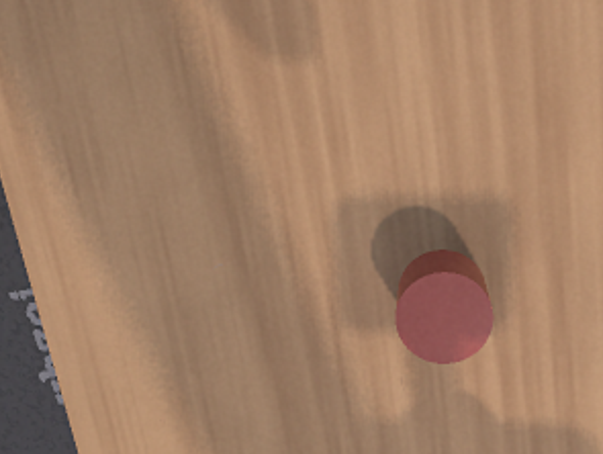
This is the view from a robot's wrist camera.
Where along the depth axis is the cylinder at pixel (x=444, y=307), counting from the camera? A rough figure will do. Answer: Maybe 20 cm.
Say whether point (x=39, y=213) is located less than 40 cm from the camera that shot this. Reply YES or NO. Answer: YES
How far is the cylinder at pixel (x=444, y=307) from point (x=420, y=101)? A rough figure will do. Answer: Best guess: 6 cm.
